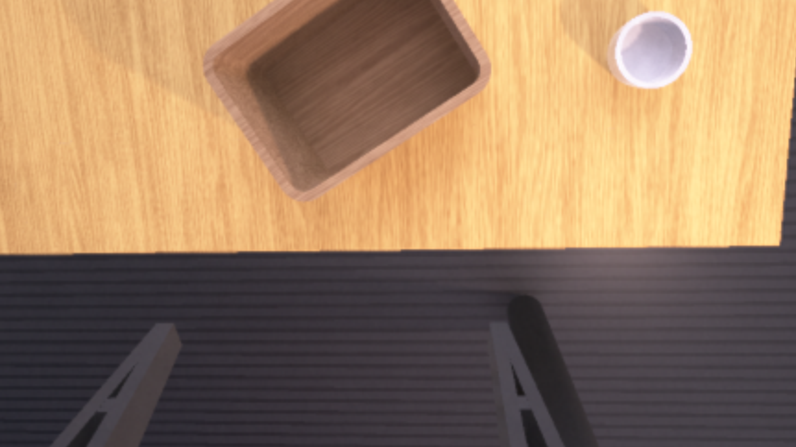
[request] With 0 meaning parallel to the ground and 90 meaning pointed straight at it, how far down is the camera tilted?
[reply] 75 deg
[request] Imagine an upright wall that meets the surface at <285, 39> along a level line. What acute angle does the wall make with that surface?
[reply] 0 deg
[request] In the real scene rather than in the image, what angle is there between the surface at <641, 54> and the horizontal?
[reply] 0 deg
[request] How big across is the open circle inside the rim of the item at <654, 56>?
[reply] 5.0 cm
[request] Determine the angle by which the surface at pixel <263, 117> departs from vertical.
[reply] 0 deg
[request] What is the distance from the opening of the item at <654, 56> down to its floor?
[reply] 2.5 cm
